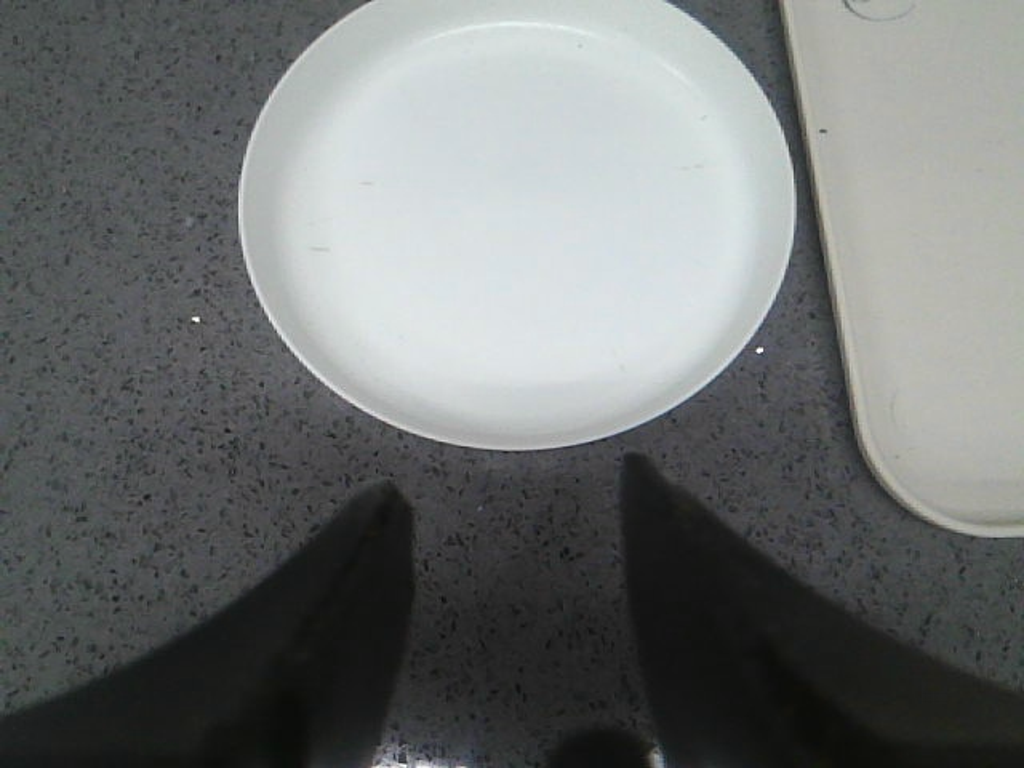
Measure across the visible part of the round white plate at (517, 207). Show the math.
Physical span ≈ 18.2 cm
Edges: (240, 224), (792, 224)
Span in pixels = 792 - 240 = 552 px
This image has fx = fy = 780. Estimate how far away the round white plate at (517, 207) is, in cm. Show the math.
Distance = focal length * physical span / span in pixels = 780 * 18.2 / 552 = 25.7 cm
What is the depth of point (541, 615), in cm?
23.3
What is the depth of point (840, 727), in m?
0.061
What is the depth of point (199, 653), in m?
0.072
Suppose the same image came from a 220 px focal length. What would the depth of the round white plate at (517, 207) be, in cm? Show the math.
Distance = focal length * physical span / span in pixels = 220 * 18.2 / 552 = 7.3 cm
